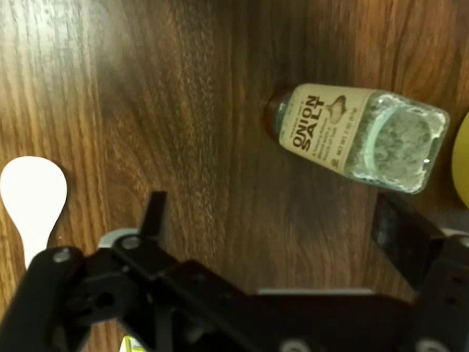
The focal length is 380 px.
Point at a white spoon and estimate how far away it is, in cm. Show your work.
Location: (33, 200)
Edges: (9, 217), (66, 197)
Span in pixels = √((66 - 9)² + (217 - 197)²) = 60 px
Physical span ≈ 3.6 cm
Distance = focal length · physical span / span in pixels = 380 · 3.6 / 60 = 22.8 cm
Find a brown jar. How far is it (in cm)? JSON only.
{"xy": [357, 138], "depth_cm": 17.1}
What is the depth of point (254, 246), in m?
0.292
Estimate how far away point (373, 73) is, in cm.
28.1
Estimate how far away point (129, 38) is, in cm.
23.4
